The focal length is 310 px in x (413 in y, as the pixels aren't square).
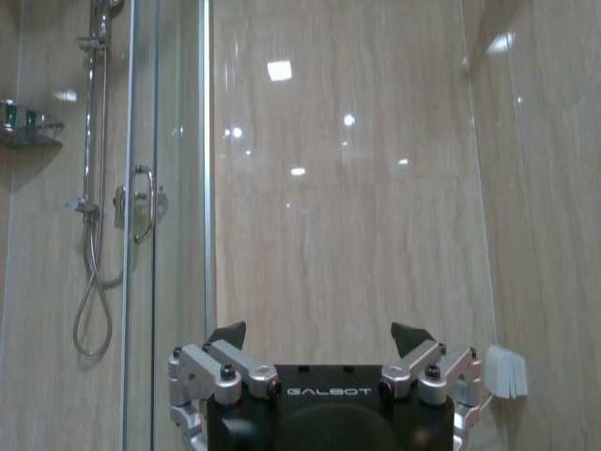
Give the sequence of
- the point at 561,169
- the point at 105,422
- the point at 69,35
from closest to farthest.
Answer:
the point at 561,169, the point at 105,422, the point at 69,35

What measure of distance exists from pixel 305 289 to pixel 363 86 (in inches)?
25.17

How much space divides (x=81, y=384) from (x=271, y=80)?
3.644 ft

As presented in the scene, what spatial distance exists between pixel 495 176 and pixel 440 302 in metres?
0.375

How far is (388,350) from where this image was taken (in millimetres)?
1077

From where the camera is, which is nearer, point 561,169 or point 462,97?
point 561,169

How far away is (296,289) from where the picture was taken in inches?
44.41

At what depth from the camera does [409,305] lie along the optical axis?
1.094m

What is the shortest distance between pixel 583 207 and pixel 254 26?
1181mm

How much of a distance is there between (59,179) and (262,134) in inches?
32.69

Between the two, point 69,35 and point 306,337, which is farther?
point 69,35

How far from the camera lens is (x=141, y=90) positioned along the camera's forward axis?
807mm

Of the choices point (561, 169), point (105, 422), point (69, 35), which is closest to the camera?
point (561, 169)

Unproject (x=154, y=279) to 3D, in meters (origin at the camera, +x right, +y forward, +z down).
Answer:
(-0.385, 0.789, 0.098)

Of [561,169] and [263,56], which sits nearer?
[561,169]

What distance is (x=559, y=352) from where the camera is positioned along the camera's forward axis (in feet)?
2.574

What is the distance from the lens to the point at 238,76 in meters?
1.248

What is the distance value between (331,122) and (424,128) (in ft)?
1.175

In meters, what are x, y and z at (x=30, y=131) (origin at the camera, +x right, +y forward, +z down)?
(-1.065, 1.191, -0.287)

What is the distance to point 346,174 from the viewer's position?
1176mm

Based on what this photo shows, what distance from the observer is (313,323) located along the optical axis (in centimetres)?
110.6

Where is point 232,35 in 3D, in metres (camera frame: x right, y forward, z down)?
(-0.293, 1.269, -0.605)

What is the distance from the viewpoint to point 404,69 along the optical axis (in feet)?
3.963
